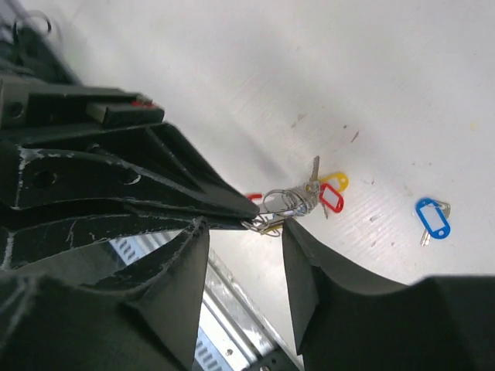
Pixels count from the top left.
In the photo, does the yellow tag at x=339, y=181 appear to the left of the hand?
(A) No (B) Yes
(A) No
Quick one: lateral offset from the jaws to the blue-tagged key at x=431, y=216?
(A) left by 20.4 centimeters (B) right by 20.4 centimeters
(B) right by 20.4 centimeters
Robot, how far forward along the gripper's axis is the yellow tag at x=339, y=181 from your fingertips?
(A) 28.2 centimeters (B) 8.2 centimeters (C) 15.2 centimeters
(C) 15.2 centimeters
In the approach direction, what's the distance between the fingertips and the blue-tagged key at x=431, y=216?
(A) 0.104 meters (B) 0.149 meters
(A) 0.104 meters
